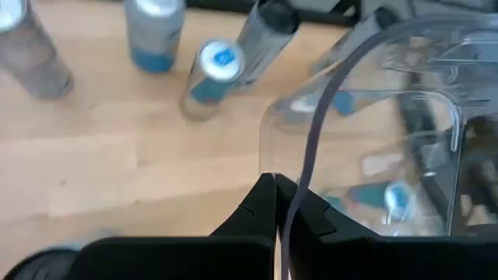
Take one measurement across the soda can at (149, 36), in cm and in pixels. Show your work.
Actual size ~ 6.3 cm
Opposite edges: (128, 36), (180, 36)
Size in pixels = 180 - 128 = 52 px
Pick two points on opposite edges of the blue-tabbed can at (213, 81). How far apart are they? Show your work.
Actual size ~ 4.7 cm
Opposite edges: (191, 69), (229, 90)
Size in pixels = sqrt((229 - 191)**2 + (90 - 69)**2) = 43 px
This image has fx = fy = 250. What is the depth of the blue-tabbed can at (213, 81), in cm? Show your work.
Distance from the camera = focal length * actual size / size in pixels = 250 * 4.7 / 43 = 27.3 cm
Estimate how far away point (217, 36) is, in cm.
42.2
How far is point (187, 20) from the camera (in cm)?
40.7
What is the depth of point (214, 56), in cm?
26.0
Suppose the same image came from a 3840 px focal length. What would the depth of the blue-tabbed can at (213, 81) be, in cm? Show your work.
Distance from the camera = focal length * actual size / size in pixels = 3840 * 4.7 / 43 = 419.7 cm
